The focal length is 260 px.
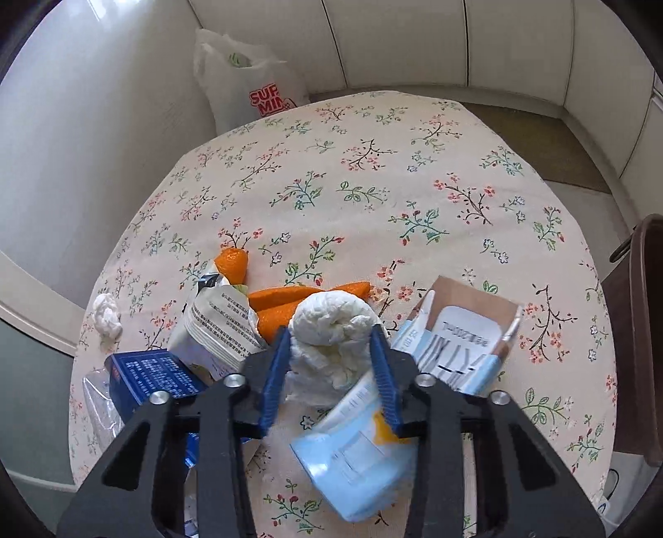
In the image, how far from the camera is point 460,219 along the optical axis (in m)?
0.174

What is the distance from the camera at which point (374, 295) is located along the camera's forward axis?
165 millimetres

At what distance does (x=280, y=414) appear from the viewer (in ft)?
0.463

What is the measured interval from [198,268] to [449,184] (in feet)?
0.783

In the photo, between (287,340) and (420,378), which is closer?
(420,378)

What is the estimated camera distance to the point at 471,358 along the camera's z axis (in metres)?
0.092

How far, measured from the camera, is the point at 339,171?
0.754 ft

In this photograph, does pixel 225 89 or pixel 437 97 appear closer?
pixel 225 89

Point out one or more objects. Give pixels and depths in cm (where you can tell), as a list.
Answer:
- small tissue ball (106, 317)
- light blue carton (357, 460): 8.2 cm
- white printed wrapper (220, 327): 13.8 cm
- blue box (153, 373): 12.2 cm
- table (373, 186): 21.0 cm
- dark chair (643, 331)

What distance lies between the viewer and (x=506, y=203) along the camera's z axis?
0.559ft

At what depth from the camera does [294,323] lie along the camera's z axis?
0.382 ft

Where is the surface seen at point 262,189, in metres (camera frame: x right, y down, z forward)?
(-0.070, -0.081, 0.246)

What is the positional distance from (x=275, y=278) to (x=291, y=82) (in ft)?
2.318

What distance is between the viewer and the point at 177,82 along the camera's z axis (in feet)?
1.557

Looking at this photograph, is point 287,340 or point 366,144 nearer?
point 287,340

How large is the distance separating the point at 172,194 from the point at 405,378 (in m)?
0.373

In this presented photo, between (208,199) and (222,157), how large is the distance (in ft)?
0.293

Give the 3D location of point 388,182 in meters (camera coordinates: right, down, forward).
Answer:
(0.049, -0.075, 0.209)
